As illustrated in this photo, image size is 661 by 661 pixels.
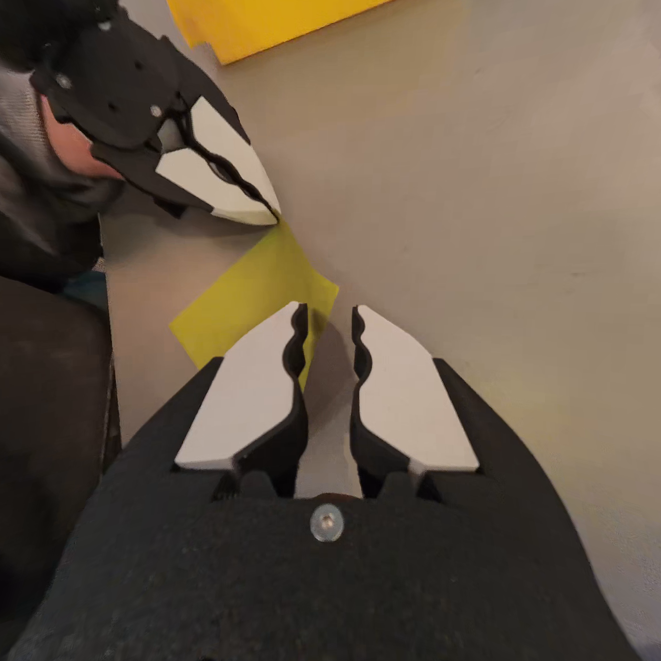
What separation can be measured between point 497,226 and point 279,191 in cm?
18.8

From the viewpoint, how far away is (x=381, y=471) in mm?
71

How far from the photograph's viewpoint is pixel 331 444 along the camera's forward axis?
20.6 cm

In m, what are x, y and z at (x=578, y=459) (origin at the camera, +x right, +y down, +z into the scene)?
(0.157, 0.081, 0.175)

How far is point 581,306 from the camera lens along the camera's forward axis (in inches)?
7.56

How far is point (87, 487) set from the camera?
0.24 meters

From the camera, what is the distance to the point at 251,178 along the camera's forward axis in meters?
0.22

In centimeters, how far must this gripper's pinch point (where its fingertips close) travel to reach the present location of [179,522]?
10.7

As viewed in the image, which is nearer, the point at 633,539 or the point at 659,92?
the point at 633,539

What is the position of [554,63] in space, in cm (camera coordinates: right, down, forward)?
(18.6, -22.2, 23.0)

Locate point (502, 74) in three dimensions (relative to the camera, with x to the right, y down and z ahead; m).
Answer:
(0.148, -0.220, 0.238)

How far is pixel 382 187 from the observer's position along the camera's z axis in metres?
0.24

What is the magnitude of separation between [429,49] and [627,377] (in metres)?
0.32

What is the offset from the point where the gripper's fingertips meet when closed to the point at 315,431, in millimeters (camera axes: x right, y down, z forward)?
(-10, 87, 67)

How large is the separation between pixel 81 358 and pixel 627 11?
575 mm

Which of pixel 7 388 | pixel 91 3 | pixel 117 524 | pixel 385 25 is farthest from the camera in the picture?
pixel 385 25

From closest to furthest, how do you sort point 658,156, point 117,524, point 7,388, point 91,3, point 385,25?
point 117,524 → point 91,3 → point 658,156 → point 7,388 → point 385,25

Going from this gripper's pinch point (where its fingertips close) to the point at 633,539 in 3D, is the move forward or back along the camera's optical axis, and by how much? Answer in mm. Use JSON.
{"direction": "forward", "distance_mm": 20}

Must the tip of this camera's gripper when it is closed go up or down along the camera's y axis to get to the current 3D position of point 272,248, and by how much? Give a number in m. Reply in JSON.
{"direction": "up", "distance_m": 0.063}

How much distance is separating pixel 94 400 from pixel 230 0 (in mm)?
390

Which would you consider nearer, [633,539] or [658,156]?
[633,539]

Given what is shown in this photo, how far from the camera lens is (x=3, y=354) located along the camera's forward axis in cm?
23.8

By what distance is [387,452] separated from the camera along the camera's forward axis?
2.60 inches

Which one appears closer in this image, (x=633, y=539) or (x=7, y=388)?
(x=633, y=539)

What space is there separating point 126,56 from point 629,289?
35.2cm

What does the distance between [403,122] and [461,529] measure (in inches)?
11.78

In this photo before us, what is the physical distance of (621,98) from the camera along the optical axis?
21.4 centimetres
